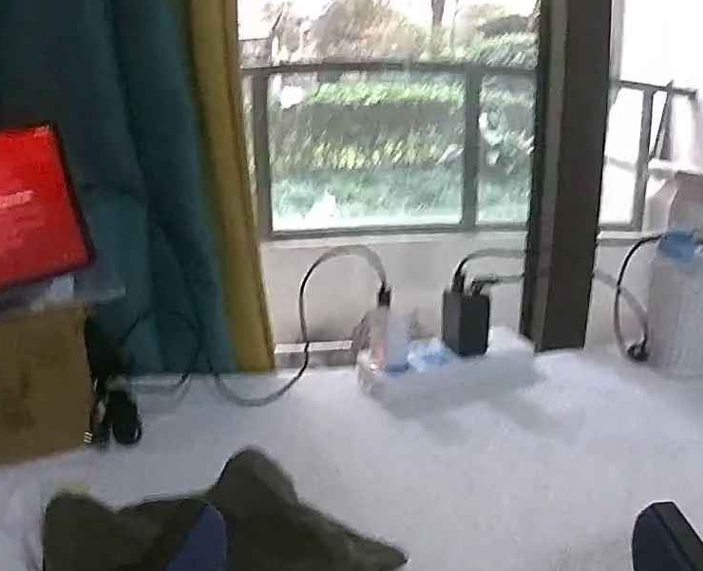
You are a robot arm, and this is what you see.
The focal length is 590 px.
Measured from the camera, point (697, 126) sits behind point (242, 237) by 144.9 centimeters.
Looking through the camera, point (25, 156) is about 50.0 centimeters away.
The camera depth at point (257, 281) is 58.4 centimeters.
In the comparison between point (170, 558) and point (169, 70), the closer to the camera is point (170, 558).
Judging by eye, point (70, 91) is 50.7 centimeters from the camera.
The Euclidean distance from point (697, 126) to point (25, 156) measures 232.3 centimeters.
Point (170, 558) and point (70, 91) sit about 54.1 centimeters from each other.
